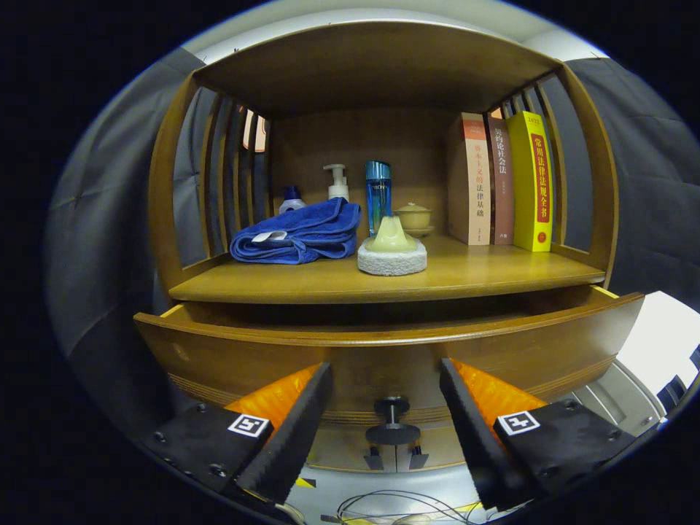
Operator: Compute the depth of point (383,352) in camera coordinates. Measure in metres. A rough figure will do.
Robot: 0.14
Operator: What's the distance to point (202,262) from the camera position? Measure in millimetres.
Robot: 311
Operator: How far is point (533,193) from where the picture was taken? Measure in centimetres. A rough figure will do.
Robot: 27
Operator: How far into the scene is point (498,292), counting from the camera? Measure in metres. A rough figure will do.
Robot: 0.19
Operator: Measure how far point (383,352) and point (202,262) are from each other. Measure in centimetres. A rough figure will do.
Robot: 31
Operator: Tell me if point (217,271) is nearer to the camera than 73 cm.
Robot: yes
